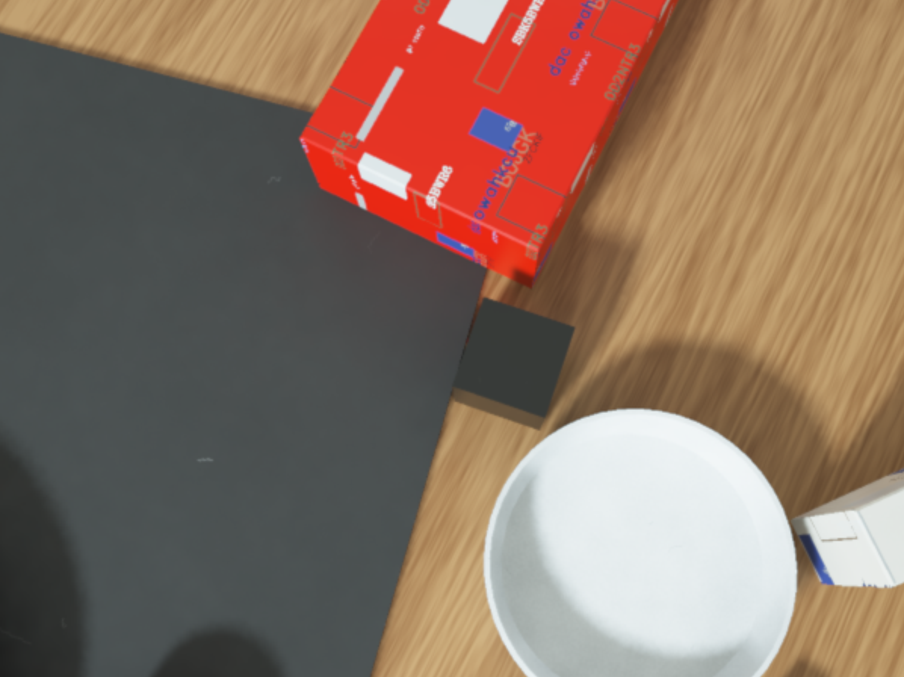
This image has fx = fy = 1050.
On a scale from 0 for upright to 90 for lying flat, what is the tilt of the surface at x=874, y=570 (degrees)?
1
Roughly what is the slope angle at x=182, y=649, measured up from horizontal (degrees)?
0
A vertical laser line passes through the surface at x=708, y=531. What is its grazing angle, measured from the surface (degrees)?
90
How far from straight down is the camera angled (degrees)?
12
